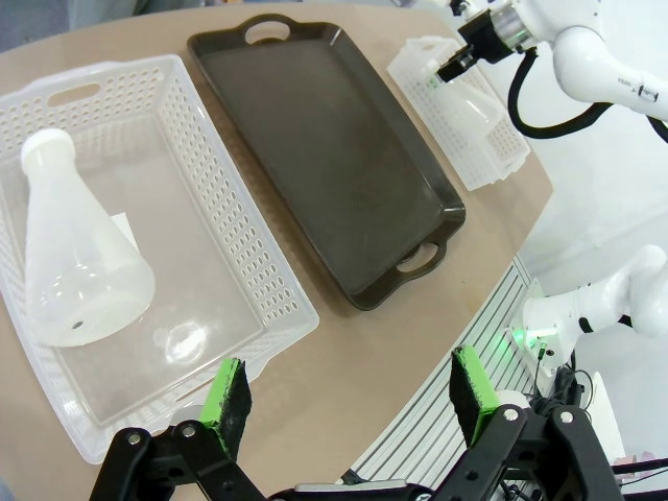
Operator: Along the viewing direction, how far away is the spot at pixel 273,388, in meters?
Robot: approx. 0.345 meters
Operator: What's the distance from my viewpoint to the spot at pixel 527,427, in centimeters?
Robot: approx. 8.7 centimeters
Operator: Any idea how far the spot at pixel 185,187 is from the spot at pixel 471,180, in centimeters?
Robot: approx. 47.7 centimeters
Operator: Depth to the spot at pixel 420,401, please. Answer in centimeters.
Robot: approx. 61.1 centimeters
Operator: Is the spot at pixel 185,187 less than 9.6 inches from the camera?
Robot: no
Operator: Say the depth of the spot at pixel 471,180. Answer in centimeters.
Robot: approx. 62.3 centimeters
